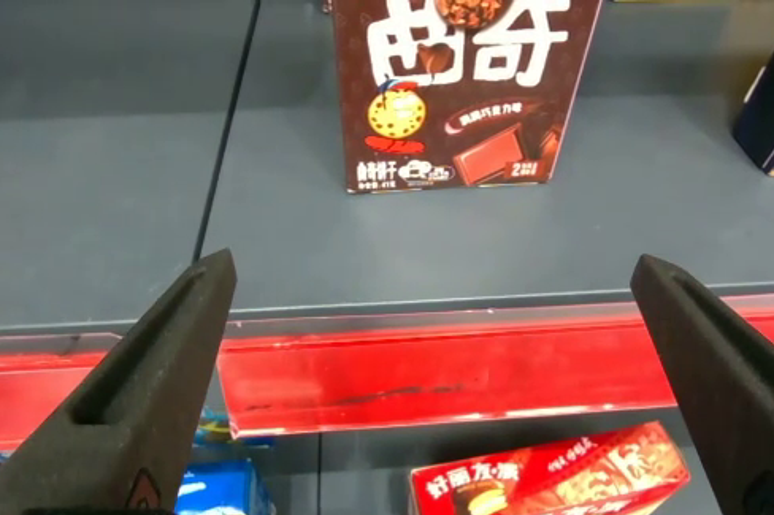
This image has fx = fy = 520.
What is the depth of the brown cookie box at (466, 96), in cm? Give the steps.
Physical size ≈ 8.7 cm
Opposite edges: (340, 96), (574, 96)
Apparent size = 574 - 340 = 234 px
Depth = focal length × physical size / apparent size = 520 × 8.7 / 234 = 19.3 cm
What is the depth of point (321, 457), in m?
0.58
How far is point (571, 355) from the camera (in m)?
0.19
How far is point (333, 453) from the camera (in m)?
0.58
